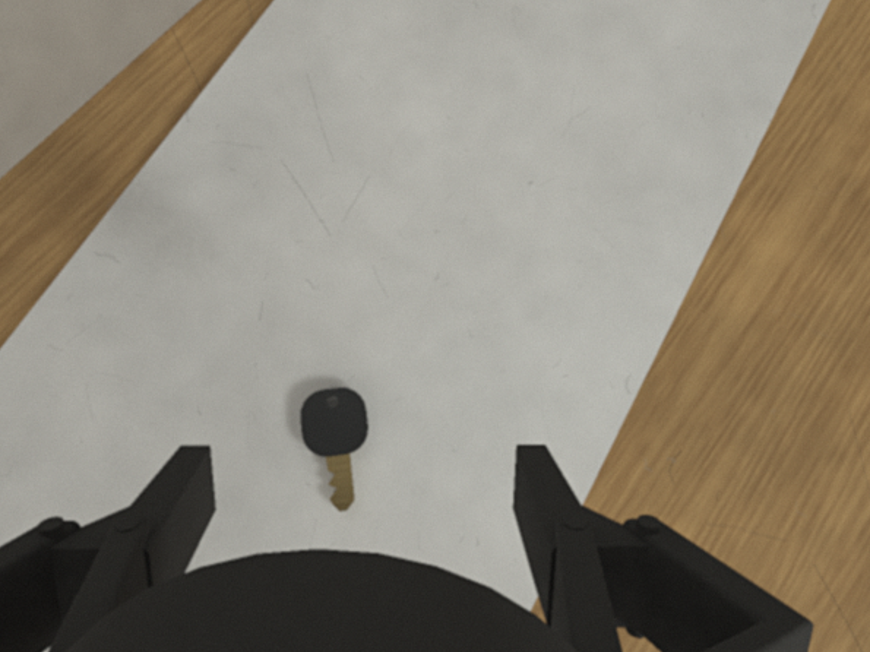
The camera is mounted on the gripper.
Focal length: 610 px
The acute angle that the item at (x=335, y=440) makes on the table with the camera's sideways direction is 82°.
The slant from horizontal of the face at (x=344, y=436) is 0°.
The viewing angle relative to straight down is 12°.
